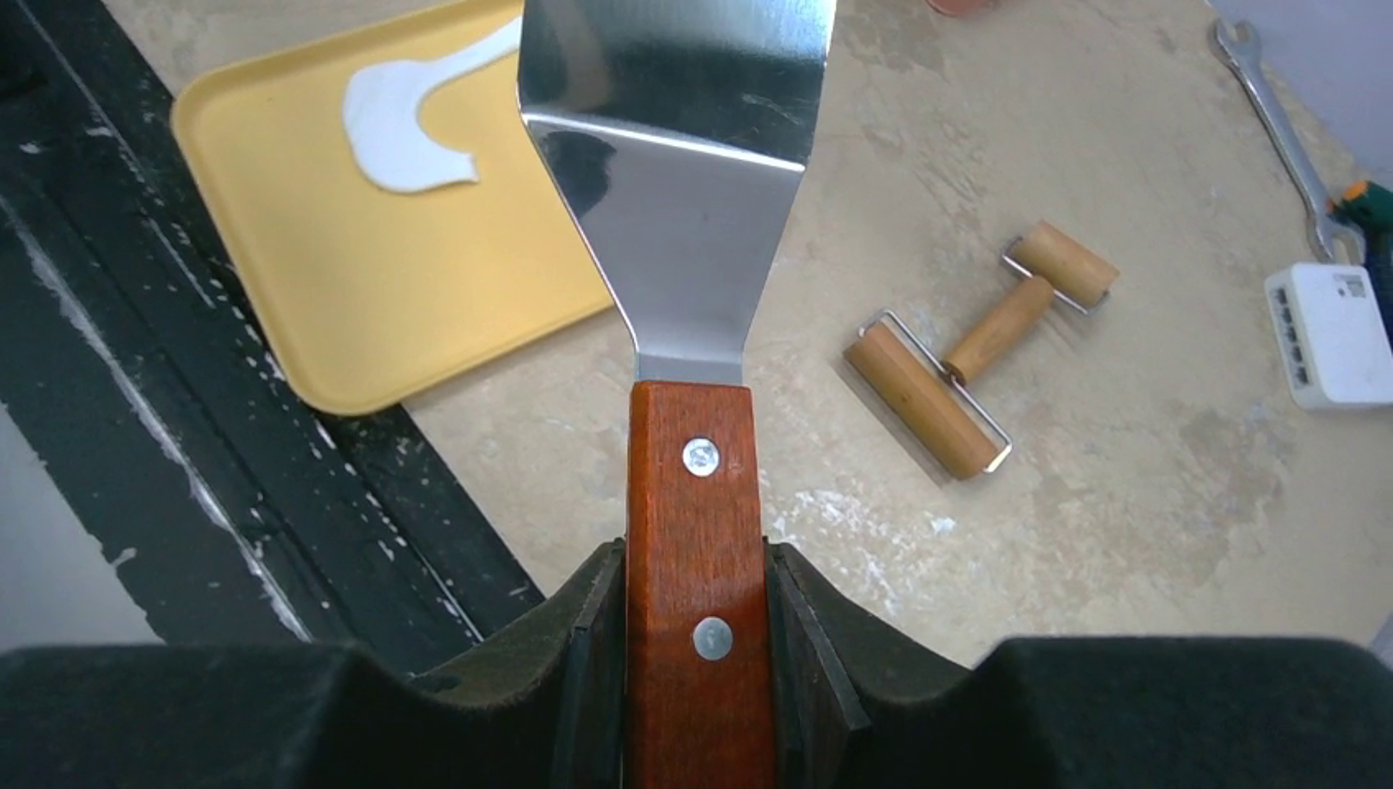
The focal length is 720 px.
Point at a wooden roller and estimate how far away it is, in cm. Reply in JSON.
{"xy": [882, 360], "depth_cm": 41.7}
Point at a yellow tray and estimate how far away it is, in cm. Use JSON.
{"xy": [403, 283], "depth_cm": 39.9}
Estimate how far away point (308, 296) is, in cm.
38.7
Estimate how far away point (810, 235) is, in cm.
45.9
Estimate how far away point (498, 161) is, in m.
0.428
